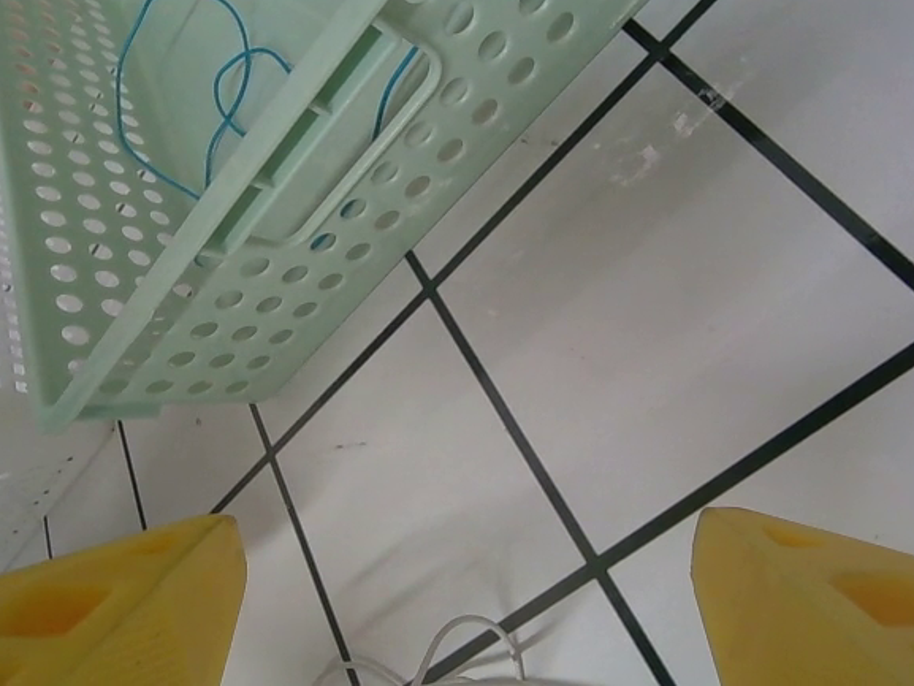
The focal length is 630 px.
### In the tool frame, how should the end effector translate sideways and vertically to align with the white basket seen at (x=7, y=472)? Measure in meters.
0.211 meters to the left / 0.124 meters down

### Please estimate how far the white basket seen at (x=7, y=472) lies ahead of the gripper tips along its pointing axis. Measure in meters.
0.157 meters

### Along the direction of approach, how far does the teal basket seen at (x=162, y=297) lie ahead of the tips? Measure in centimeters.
7.5 centimeters

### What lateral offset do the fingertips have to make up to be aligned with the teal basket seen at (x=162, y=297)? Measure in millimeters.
76 millimeters to the left

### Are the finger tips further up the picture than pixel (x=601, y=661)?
yes

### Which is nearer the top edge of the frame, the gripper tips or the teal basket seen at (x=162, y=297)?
the teal basket seen at (x=162, y=297)

